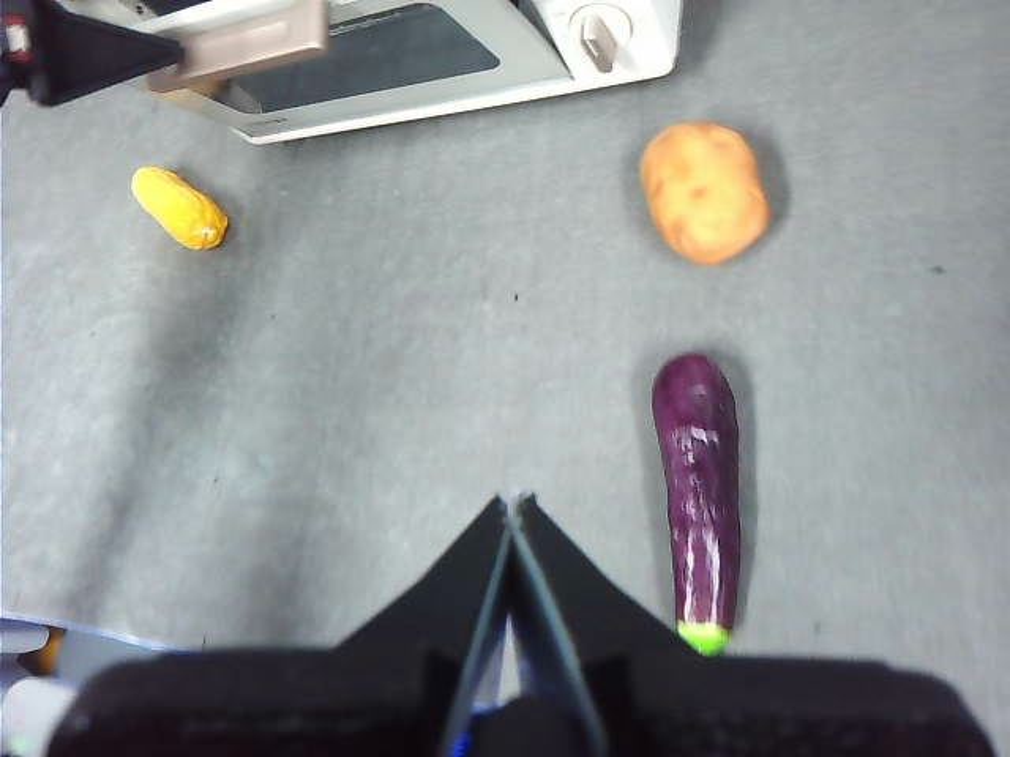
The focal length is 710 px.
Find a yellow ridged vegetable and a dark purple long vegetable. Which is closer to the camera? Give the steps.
Yellow ridged vegetable: at (187, 213), depth ≈ 59.3 cm
Dark purple long vegetable: at (692, 395), depth ≈ 37.4 cm
Compare the depths: 37.4 < 59.3
Answer: dark purple long vegetable
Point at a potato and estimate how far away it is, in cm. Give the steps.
Location: (699, 166)
Endpoints: (686, 123), (722, 260)
Apparent size = √((722 − 686)² + (260 − 123)²) = 142 px
True size ≈ 8.3 cm
Depth = focal length × true size ÷ apparent size = 710 × 8.3 ÷ 142 = 41.5 cm
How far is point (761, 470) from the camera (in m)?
0.390
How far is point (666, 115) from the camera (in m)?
0.478
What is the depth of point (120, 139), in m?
0.731
